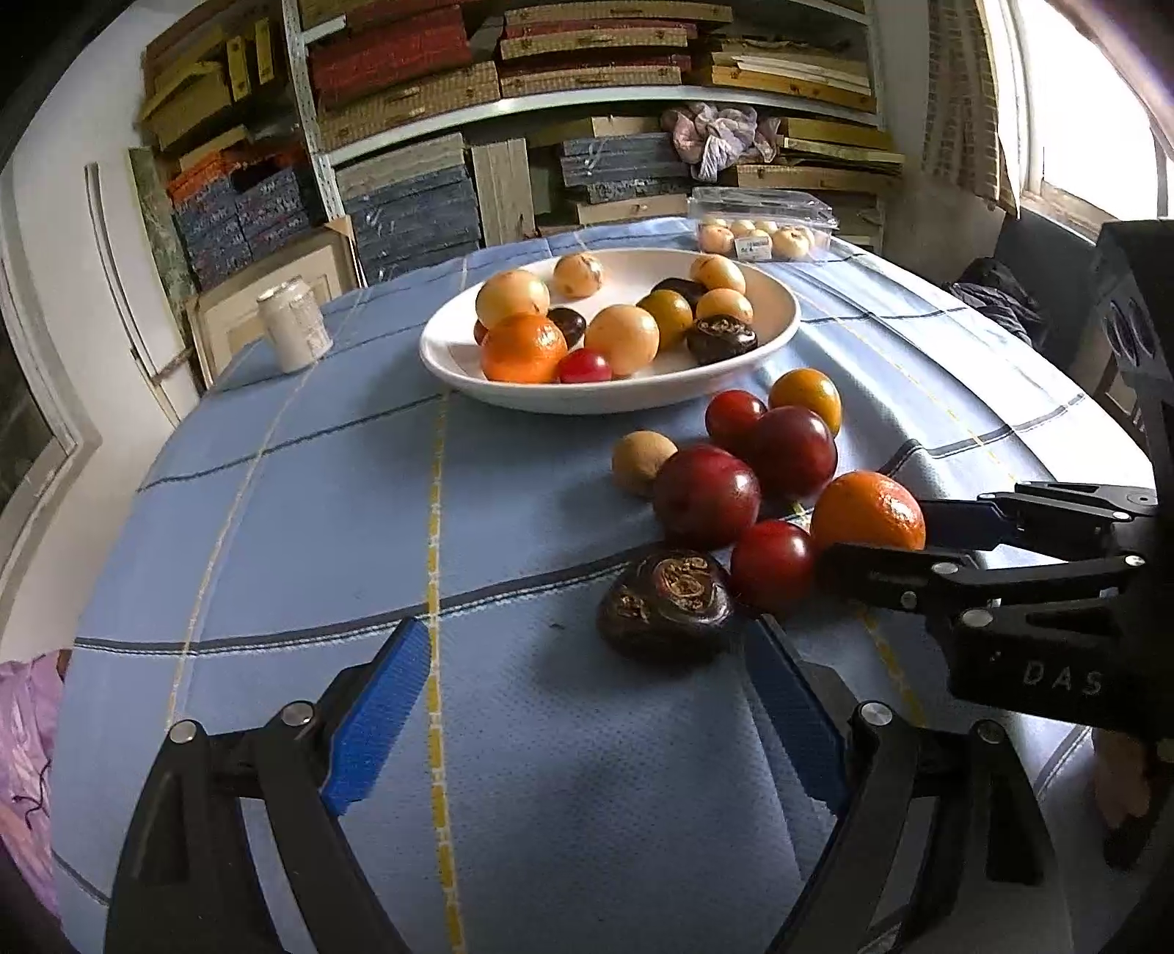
Operator: Report the depth value at the dark brown fruit at pixel (666, 607). No need to be exact. Tell me briefly.
Robot: 5 in.
Operator: Determine whether the dark brown fruit at pixel (666, 607) is wider than 3 in. Answer yes or no.
Robot: No.
